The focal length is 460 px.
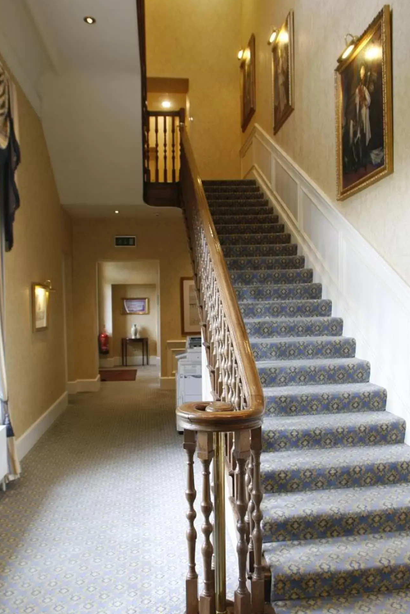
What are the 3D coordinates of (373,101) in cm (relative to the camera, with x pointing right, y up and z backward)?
(133, 161, -367)

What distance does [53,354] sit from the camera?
6.75 meters

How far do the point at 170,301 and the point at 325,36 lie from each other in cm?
524

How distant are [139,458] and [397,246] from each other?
327 centimetres

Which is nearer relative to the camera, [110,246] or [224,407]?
[224,407]

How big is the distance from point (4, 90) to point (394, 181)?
319cm

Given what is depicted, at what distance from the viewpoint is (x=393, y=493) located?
265cm

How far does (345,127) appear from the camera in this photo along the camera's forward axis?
4.21 meters

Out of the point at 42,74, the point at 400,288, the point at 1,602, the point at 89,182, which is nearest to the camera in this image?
the point at 1,602

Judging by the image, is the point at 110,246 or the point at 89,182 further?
the point at 110,246

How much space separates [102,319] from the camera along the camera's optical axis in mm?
13459

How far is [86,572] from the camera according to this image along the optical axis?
2698 millimetres

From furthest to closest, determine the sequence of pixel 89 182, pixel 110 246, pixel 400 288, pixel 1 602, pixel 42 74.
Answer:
1. pixel 110 246
2. pixel 89 182
3. pixel 42 74
4. pixel 400 288
5. pixel 1 602

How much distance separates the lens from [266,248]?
5.49m

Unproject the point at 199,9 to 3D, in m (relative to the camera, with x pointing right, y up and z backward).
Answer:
(-0.09, 5.74, -9.19)

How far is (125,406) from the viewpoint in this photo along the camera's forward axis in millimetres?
7345

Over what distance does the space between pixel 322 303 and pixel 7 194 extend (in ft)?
10.1

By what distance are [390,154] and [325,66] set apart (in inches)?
75.8

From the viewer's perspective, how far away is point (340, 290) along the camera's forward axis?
4.31 metres

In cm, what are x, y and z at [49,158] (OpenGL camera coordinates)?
(-216, 205, -653)

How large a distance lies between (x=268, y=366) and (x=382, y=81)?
232 cm

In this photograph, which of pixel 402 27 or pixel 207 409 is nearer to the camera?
pixel 207 409

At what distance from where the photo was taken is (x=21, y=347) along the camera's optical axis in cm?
494
